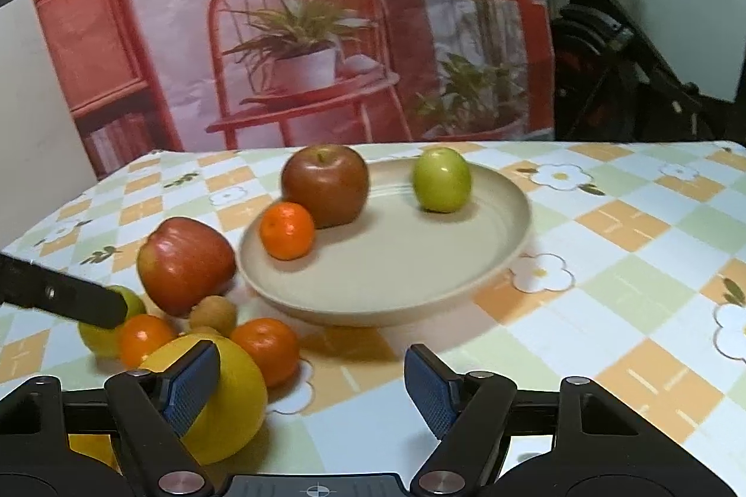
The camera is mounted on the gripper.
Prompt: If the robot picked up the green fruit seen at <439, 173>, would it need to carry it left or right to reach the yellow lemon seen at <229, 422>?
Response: left

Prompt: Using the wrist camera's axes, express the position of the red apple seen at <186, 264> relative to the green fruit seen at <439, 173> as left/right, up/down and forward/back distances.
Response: 16.3 centimeters to the left / 6.2 centimeters down / 4.1 centimeters back

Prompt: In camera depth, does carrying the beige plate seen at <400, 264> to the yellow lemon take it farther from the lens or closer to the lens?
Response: closer

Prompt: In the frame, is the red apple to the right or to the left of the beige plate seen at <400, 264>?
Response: left

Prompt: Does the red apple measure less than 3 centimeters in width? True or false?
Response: false

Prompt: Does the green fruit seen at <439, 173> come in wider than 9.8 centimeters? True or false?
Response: false

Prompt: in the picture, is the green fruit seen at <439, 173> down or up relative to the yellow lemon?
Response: up

